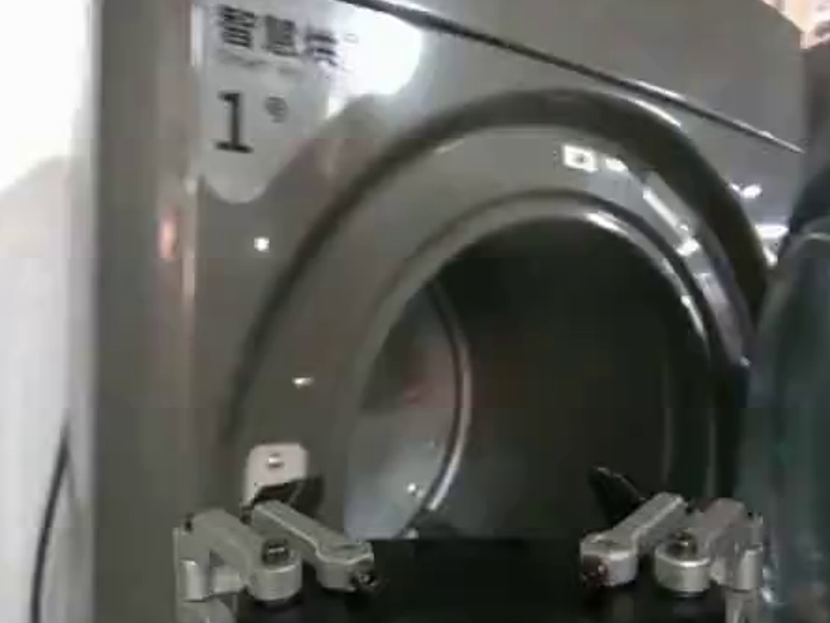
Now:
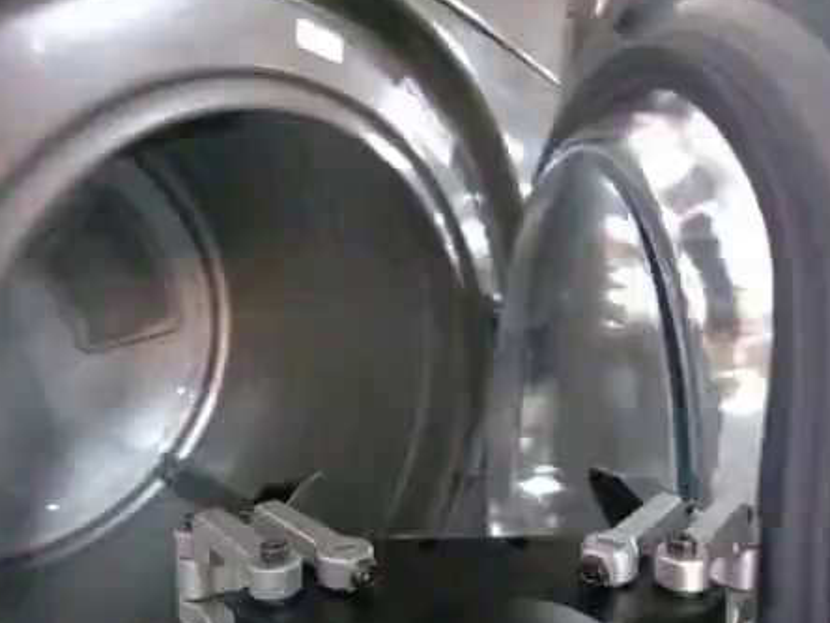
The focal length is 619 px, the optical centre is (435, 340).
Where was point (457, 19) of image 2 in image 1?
[697, 118]
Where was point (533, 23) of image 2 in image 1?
[771, 103]
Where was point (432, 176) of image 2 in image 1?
[677, 257]
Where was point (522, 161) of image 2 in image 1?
[765, 233]
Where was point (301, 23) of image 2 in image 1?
[566, 147]
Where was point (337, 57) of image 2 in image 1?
[593, 168]
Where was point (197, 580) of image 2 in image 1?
on the gripper
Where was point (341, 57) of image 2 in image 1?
[596, 167]
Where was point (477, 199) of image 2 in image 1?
[723, 271]
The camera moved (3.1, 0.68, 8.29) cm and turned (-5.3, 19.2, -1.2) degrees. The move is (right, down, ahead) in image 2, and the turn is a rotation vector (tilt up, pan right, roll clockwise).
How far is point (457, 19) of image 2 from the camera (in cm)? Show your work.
Match in image 1: (697, 118)
Lens distortion: small
Corrected for the turn = (697, 118) rotated by (5.3, -19.2, 1.2) degrees = (485, 75)
Shift in y = 75 - 19 = 56 px
Pixels from centre = 75 - 340 = -265 px
Depth = (focal length · move down - pixels from centre · move ahead) / shift = (619 · 0.68 - (-265) · 8.29) / 56 = (420.92 - (-2196.85)) / 56 = 2617.77 / 56 = 46.7 cm
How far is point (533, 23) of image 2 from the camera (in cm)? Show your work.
Match in image 1: (771, 103)
Lens distortion: small
Corrected for the turn = (771, 103) rotated by (5.3, -19.2, 1.2) degrees = (548, 71)
Shift in y = 71 - 23 = 48 px
Pixels from centre = 71 - 340 = -269 px
Depth = (focal length · move down - pixels from centre · move ahead) / shift = (619 · 0.68 - (-269) · 8.29) / 48 = (420.92 - (-2230.01)) / 48 = 2650.93 / 48 = 55.2 cm
